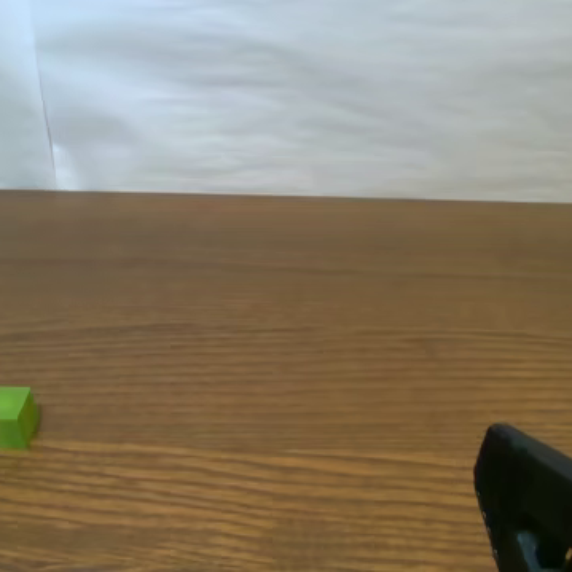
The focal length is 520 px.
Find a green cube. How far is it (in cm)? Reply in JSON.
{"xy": [7, 410], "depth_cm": 29.9}
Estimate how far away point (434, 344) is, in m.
0.396
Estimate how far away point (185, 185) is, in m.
0.640
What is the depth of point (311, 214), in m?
0.593
